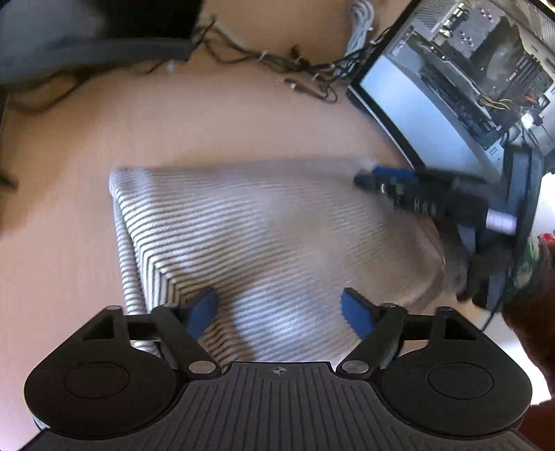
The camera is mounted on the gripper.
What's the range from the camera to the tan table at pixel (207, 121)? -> 25.6 cm
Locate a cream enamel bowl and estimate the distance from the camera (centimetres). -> not visible
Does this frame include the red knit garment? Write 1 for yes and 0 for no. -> 0
